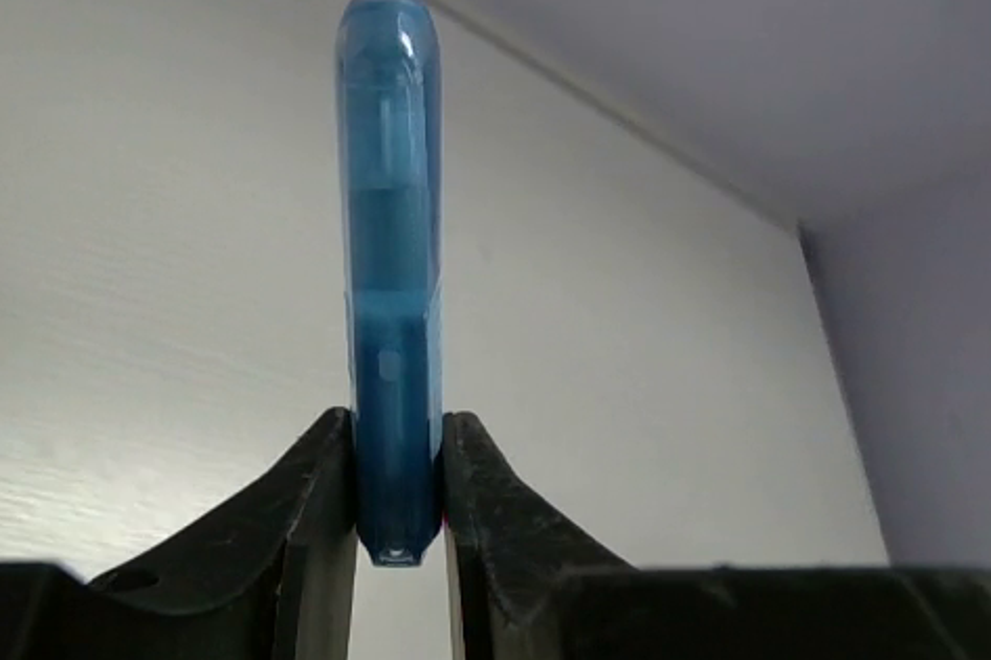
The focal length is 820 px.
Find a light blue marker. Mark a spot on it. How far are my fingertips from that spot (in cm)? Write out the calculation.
Where the fingertips would meet: pixel (401, 426), depth ~ 14.9 cm
Light blue marker: pixel (388, 36), depth ~ 9.1 cm
Forward = object depth - fingertip depth = 9.1 - 14.9 = -5.8 cm
Right of the fingertips ~ 0.1 cm
Down from the fingertips ~ -5.0 cm
Total distance = sqrt(forward**2 + right**2 + down**2) = sqrt((-5.8)**2 + 0.1**2 + (-5.0)**2) = 7.7 cm
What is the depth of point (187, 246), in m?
0.372
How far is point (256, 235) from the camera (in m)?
0.399
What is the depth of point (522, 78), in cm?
62.0
